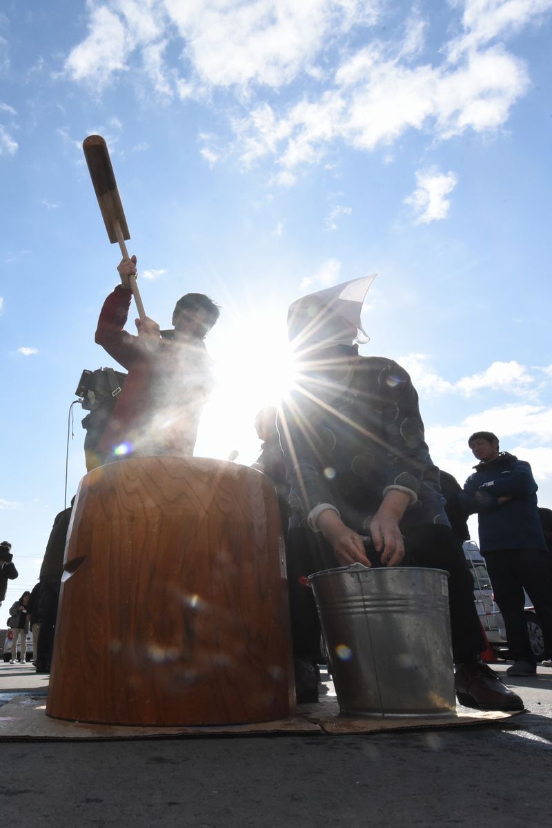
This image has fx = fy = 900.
the metal bucket range from camera (meters)	2.08
nearer of the white cloth and point x=513, y=501	white cloth
closer to viewer the wooden mallet vs point x=323, y=393	point x=323, y=393
depth reading for point x=114, y=679 (meters)	2.03
Euclidean distance the white cloth located at x=330, y=314 to the metal bucket located at x=388, y=638 (meters)	1.05
